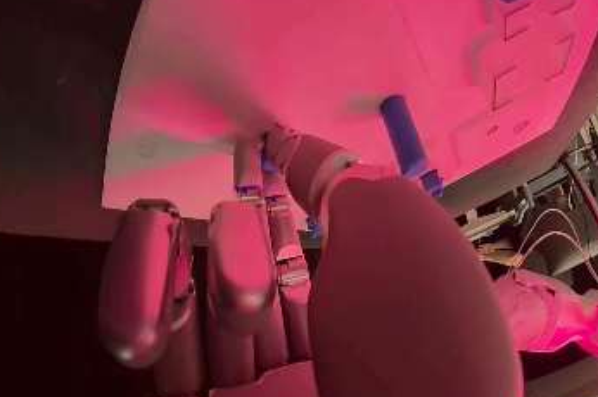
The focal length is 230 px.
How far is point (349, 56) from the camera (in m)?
0.108
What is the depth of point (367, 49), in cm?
10.6
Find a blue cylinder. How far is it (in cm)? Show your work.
Location: (401, 128)
Endpoints: (390, 96), (418, 176)
Size in the image = √((418 - 390)² + (176 - 96)²) = 85 px
Real size ≈ 4.3 cm
Distance from the camera = focal length × real size / size in the image = 230 × 4.3 / 85 = 11.6 cm
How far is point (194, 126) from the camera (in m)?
0.117
